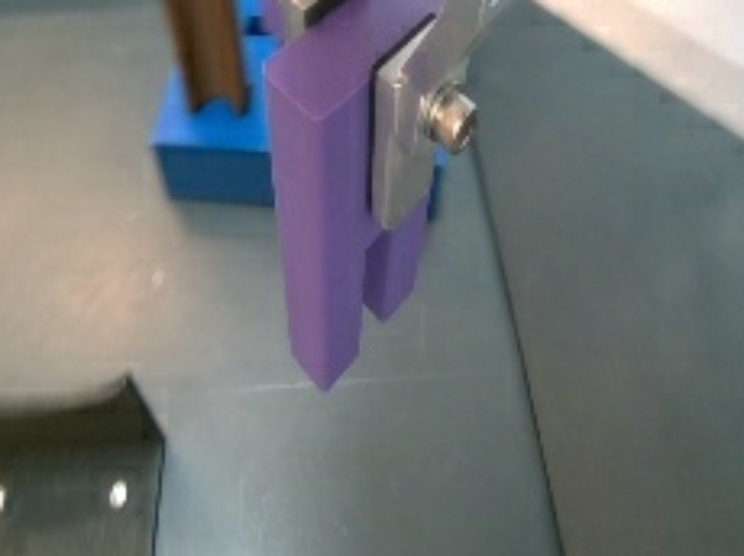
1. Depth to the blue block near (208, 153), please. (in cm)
39.6 cm
